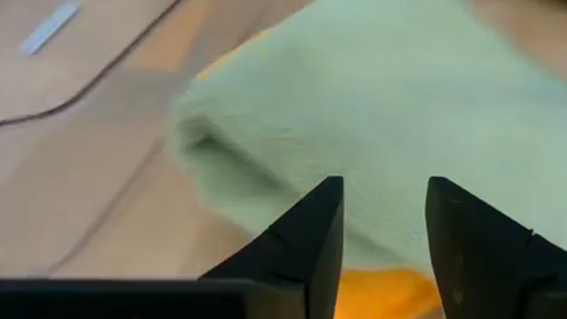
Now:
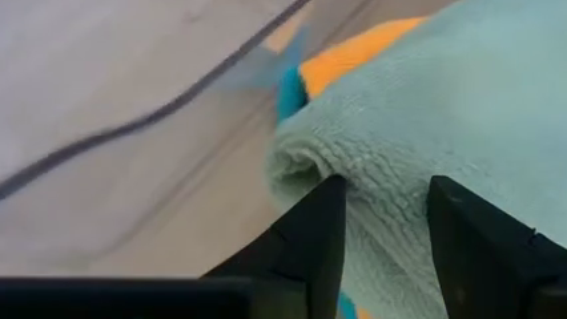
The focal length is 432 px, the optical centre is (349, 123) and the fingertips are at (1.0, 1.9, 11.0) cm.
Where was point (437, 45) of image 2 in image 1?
[302, 33]
